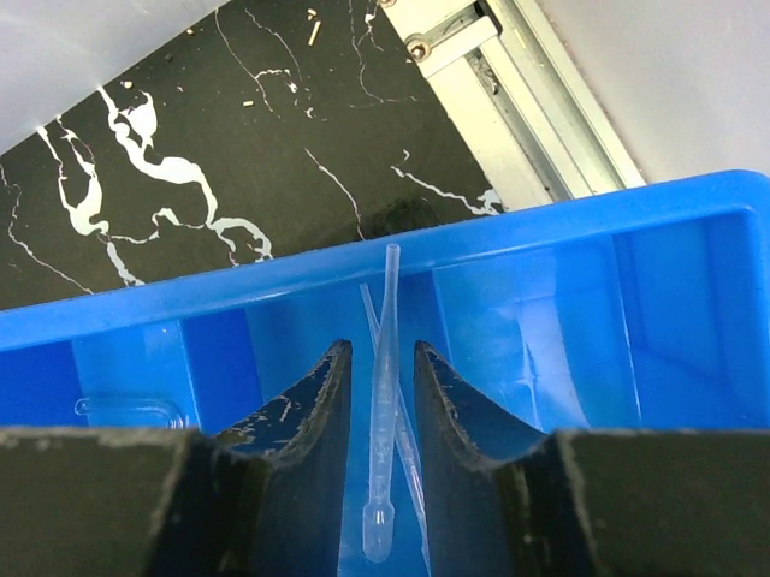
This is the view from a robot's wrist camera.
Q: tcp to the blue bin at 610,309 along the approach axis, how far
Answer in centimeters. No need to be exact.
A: 4 cm.
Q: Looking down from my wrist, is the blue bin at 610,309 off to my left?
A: Nope.
